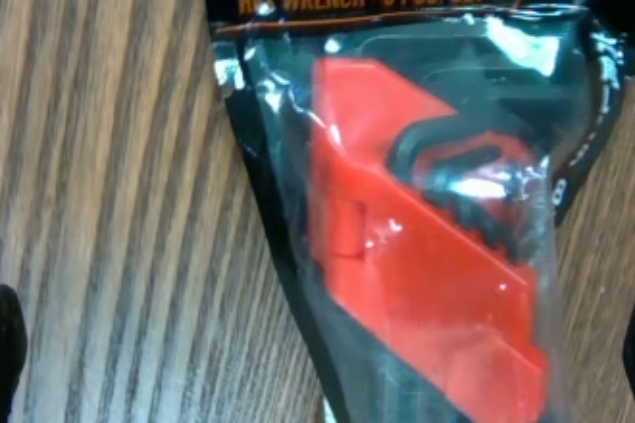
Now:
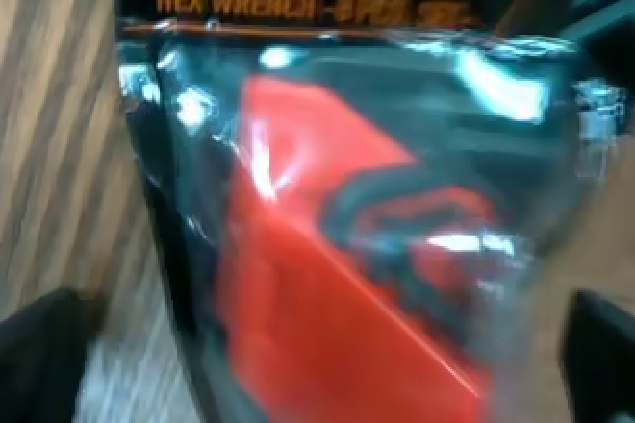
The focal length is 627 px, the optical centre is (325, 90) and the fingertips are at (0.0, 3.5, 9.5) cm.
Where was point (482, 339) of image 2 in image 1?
[528, 244]
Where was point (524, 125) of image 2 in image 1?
[547, 74]
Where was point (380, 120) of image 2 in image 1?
[425, 82]
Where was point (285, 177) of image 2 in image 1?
[355, 135]
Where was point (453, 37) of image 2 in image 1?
[481, 8]
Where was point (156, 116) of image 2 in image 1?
[248, 97]
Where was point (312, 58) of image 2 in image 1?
[367, 38]
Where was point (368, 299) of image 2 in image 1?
[433, 220]
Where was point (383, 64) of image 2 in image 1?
[426, 36]
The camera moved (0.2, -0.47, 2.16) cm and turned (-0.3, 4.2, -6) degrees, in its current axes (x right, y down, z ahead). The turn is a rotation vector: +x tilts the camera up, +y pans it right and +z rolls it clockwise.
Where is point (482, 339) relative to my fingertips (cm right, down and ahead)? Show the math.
In image 1: (528, 244)
Lens distortion: small
Without the rotation = (528, 244) rotated by (0.3, -4.2, 6) degrees = (462, 255)
Parallax in y = 255 − 339 = -84 px
Pixels from centre = 255 − 90 = 165 px
Depth = (focal length × move down − pixels from centre × move ahead) / parallax = (627 × (-0.47) − 165 × 2.16) / (-84) = (-294.69 − 356.4) / (-84) = -651.09 / (-84) = 7.8 cm
Right of the camera = (x − centre x) × depth / focal length = (482 − 325) × 7.8 / 627 = 2.0 cm
Down from the camera = (y − centre y) × depth / focal length = (339 − 90) × 7.8 / 627 = 3.1 cm
Offset = (right, down, depth) − fingertips = (2.0, 3.1, 7.8) − (0.0, 3.5, 9.5) = (2.0, -0.4, -1.7) cm
Between the fingers? maybe
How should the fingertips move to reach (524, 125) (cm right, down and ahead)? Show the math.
In image 1: (547, 74)
Lens distortion: small
Without the rotation = (547, 74) rotated by (0.3, -4.2, 6) degrees = (497, 92)
Parallax in y = 92 − 125 = -33 px
Pixels from centre = 92 − 90 = 2 px
Depth = (focal length × move down − pixels from centre × move ahead) / parallax = (627 × (-0.47) − 2 × 2.16) / (-33) = (-294.69 − 4.32) / (-33) = -299.01 / (-33) = 9.1 cm
Right of the camera = (x − centre x) × depth / focal length = (524 − 325) × 9.1 / 627 = 2.9 cm
Down from the camera = (y − centre y) × depth / focal length = (125 − 90) × 9.1 / 627 = 0.5 cm
Offset = (right, down, depth) − fingertips = (2.9, 0.5, 9.1) − (0.0, 3.5, 9.5) = (2.9, -3.0, -0.4) cm
Between the fingers? no
